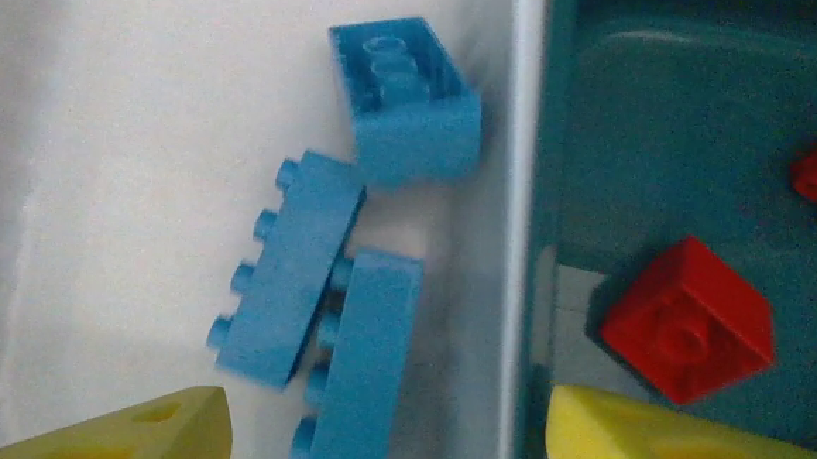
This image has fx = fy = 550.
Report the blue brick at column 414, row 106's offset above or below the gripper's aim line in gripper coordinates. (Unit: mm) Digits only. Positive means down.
-33
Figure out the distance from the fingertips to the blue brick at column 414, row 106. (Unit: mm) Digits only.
76
